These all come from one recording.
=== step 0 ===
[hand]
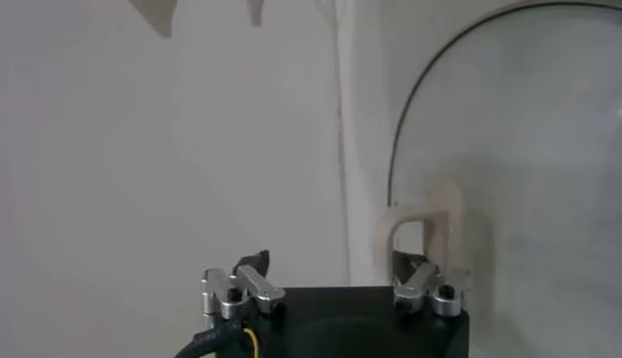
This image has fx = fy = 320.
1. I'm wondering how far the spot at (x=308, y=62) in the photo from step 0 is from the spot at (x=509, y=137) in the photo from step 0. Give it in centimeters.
The distance from the spot at (x=509, y=137) in the photo from step 0 to the spot at (x=308, y=62) in the photo from step 0 is 38.6 centimeters.
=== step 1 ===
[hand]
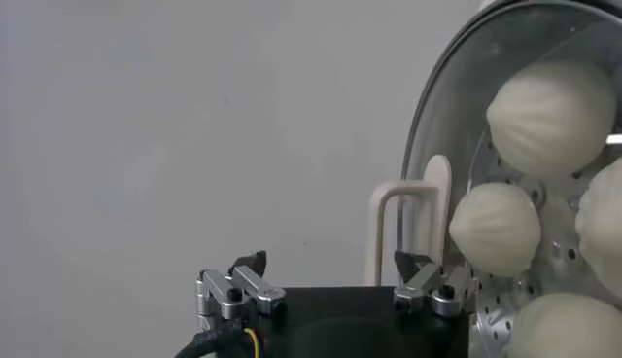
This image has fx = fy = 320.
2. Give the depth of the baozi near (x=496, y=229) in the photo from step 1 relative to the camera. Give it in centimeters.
Seen from the camera, the baozi near (x=496, y=229) in the photo from step 1 lies at a depth of 24.2 centimeters.
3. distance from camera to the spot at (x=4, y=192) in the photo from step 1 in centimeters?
The distance between the lens and the spot at (x=4, y=192) in the photo from step 1 is 50.0 centimeters.
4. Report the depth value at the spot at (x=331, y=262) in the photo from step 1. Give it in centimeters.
Relative to the camera, the spot at (x=331, y=262) in the photo from step 1 sits at a depth of 53.2 centimeters.
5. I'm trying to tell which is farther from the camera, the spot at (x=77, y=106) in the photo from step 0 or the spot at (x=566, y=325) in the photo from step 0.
Given the spot at (x=77, y=106) in the photo from step 0 and the spot at (x=566, y=325) in the photo from step 0, the farther one from the lens is the spot at (x=77, y=106) in the photo from step 0.
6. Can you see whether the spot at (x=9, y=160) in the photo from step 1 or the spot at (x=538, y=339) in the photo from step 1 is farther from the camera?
Of the spot at (x=9, y=160) in the photo from step 1 and the spot at (x=538, y=339) in the photo from step 1, the more distant from the viewpoint is the spot at (x=9, y=160) in the photo from step 1.
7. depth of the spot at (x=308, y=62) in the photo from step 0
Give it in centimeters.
The spot at (x=308, y=62) in the photo from step 0 sits 50.3 centimeters from the camera.
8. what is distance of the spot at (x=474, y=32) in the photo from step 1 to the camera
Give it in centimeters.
Measured from the camera, the spot at (x=474, y=32) in the photo from step 1 is 20.9 centimeters away.
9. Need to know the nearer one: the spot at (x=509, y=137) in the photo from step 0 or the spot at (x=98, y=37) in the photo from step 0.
Between the spot at (x=509, y=137) in the photo from step 0 and the spot at (x=98, y=37) in the photo from step 0, the one that comes first in depth is the spot at (x=509, y=137) in the photo from step 0.
